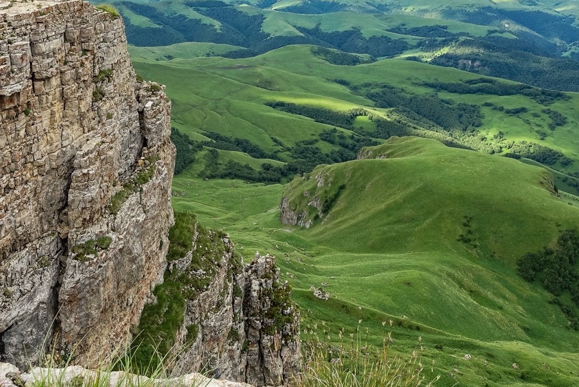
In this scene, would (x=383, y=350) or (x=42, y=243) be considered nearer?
(x=383, y=350)

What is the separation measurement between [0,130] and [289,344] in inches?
1525

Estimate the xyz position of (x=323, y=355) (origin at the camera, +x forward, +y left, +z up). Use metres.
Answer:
(12.19, -0.78, -3.94)

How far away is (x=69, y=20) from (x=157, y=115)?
14326 mm

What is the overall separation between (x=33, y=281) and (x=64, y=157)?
27.8ft

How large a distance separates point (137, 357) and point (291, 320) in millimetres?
21760

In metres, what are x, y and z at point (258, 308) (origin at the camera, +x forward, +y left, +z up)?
(56.57, 3.74, -13.16)

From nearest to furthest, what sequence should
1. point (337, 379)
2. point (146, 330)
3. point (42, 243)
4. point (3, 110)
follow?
point (337, 379) → point (3, 110) → point (42, 243) → point (146, 330)

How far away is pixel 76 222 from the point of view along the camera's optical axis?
33.1m

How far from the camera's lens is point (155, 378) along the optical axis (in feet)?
34.2

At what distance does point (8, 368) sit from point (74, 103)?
75.9ft

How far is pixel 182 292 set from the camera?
4647cm

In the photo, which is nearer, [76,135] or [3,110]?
[3,110]

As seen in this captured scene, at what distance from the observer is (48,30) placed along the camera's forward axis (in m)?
29.1

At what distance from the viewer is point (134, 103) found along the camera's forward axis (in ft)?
140

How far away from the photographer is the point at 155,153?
4486cm

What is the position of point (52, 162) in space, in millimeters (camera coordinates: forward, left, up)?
(30808, 15810, 2059)

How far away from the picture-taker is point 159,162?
4522cm

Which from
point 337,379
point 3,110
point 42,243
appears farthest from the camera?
point 42,243

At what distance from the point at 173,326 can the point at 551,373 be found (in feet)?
231

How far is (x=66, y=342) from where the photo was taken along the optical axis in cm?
3268

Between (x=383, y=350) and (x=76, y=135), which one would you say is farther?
(x=76, y=135)

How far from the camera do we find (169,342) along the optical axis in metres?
41.6
